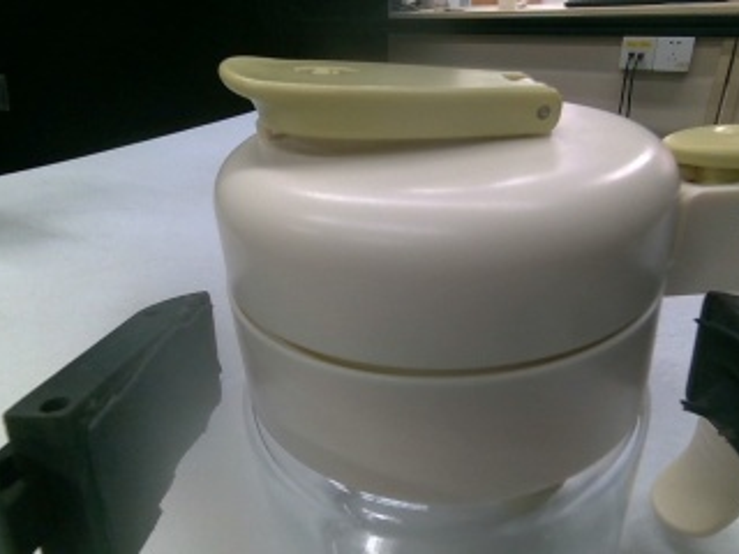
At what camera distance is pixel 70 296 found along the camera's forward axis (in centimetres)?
29.0

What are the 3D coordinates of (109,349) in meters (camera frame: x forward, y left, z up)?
(0.073, 0.036, -0.010)

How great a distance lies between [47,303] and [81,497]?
10.41 inches

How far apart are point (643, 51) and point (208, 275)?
1378 mm

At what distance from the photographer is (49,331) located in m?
0.26

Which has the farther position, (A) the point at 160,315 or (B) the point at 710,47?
(B) the point at 710,47

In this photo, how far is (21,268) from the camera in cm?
32.6

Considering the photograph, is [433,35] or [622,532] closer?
[622,532]

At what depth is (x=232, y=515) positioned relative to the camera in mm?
158

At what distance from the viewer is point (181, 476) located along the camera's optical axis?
0.569ft

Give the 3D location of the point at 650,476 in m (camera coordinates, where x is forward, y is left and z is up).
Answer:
(0.151, -0.088, -0.063)

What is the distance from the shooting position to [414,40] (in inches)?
62.48

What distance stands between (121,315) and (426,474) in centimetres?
23.6

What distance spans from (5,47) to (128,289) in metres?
0.77

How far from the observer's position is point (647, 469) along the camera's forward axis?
15.4 cm

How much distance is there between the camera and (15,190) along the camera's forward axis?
46.9 cm

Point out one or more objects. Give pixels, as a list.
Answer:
- jug (437, 287)

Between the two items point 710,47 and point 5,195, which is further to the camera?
point 710,47
